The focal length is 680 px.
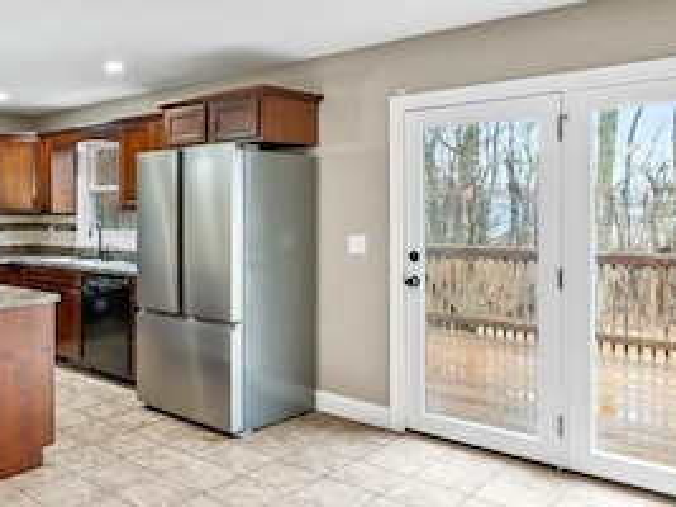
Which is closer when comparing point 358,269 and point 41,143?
point 358,269

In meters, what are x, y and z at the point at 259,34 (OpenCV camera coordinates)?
(-0.48, -1.30, 4.00)

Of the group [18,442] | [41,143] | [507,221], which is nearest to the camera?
[18,442]

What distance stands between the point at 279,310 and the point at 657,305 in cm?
202

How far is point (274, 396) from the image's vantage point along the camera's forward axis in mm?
4457

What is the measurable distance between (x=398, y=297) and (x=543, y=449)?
3.60 ft

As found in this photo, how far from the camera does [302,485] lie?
11.6 ft

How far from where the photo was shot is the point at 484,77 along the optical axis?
4047mm

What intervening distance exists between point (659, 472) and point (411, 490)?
1.15m

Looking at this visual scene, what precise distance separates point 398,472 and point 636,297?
4.77 ft

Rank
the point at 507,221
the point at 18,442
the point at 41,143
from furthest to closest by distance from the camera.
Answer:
the point at 41,143, the point at 507,221, the point at 18,442

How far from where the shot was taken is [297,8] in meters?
3.56

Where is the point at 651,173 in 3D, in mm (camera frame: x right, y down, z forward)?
(1434, -396, 3685)

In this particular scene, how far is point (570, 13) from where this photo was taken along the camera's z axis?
378 centimetres

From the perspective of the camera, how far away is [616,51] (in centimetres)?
369

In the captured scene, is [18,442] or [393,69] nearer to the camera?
[18,442]

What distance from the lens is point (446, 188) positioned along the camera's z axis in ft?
13.9

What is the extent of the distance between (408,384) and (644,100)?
2.00 m

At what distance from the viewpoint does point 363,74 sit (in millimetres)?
4469

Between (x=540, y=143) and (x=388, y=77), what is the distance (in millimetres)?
1002

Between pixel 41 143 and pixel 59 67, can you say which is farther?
pixel 41 143

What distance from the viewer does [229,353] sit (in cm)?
419

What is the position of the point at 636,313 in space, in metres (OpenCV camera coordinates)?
(1.39, 0.27, 3.78)
